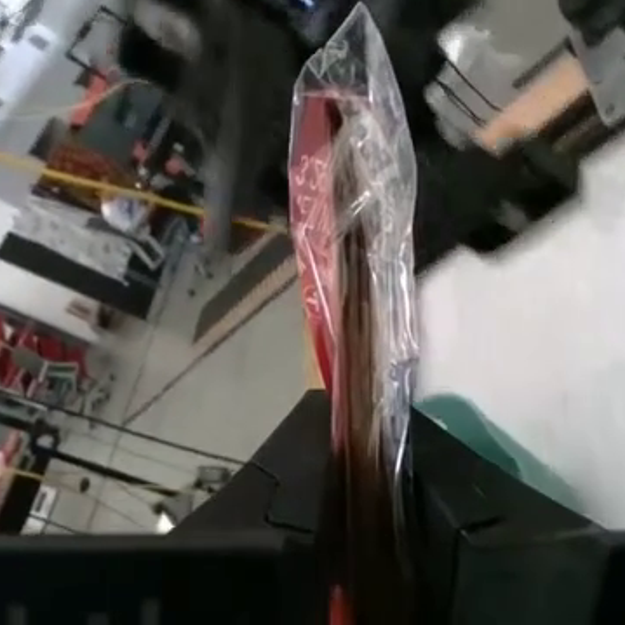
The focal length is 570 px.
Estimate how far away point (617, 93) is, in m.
0.536
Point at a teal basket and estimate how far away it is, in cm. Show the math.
Pixel: (446, 408)
Endpoints: (432, 397), (578, 506)
Span in the image = sqrt((578 - 432)^2 + (506 - 397)^2) = 182 px
True span: about 13.5 cm
Depth = focal length * true span / span in the image = 570 * 13.5 / 182 = 42.3 cm
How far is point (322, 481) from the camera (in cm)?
6.8
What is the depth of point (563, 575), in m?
0.041
